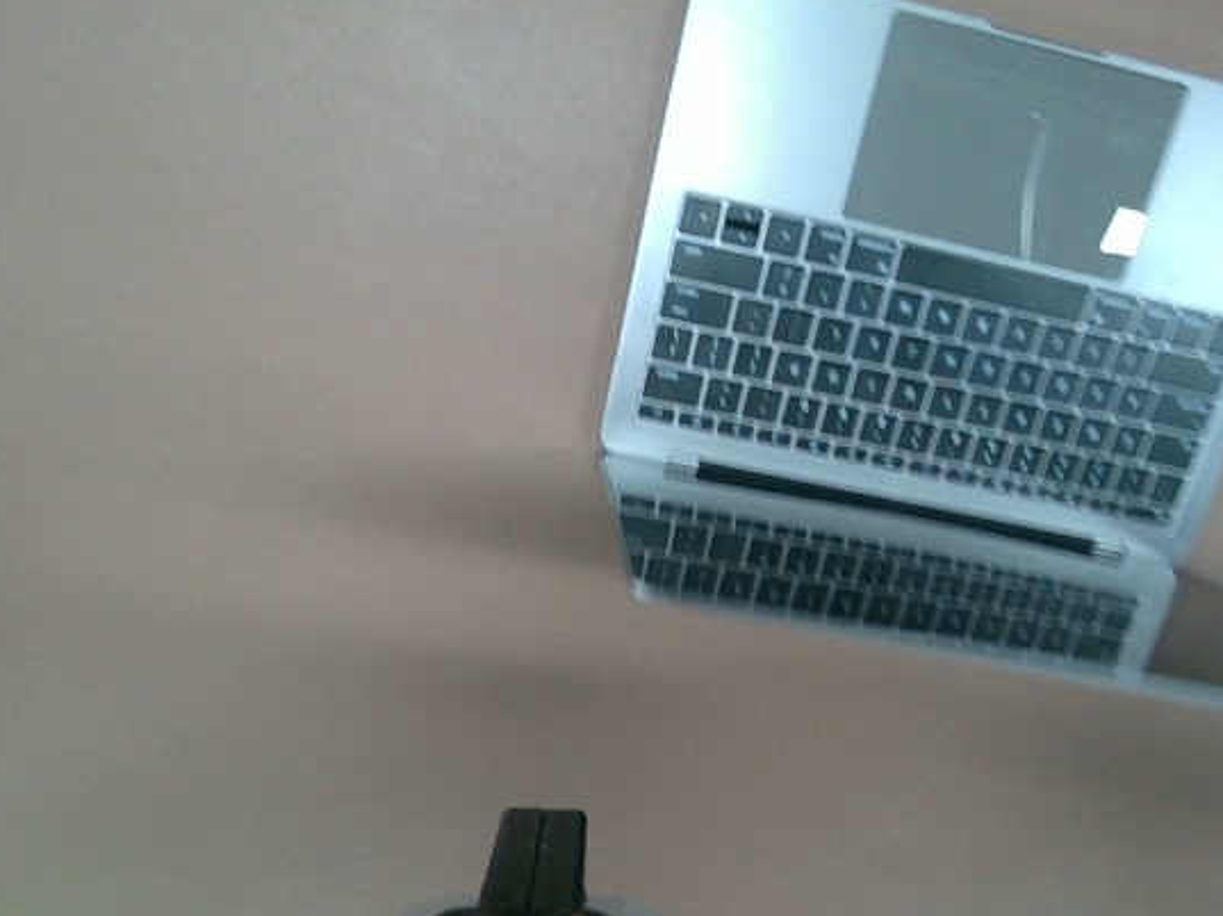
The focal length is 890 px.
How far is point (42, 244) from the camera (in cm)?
37.9
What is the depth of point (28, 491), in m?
0.409
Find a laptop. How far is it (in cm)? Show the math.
Position in the image: (966, 281)
Edge pixels: (901, 526), (1024, 36)
Size in pixels = sqrt((1024 - 901)^2 + (526 - 36)^2) = 505 px
Real size: about 21.8 cm
Depth = focal length * real size / size in pixels = 890 * 21.8 / 505 = 38.4 cm
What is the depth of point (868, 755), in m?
0.470
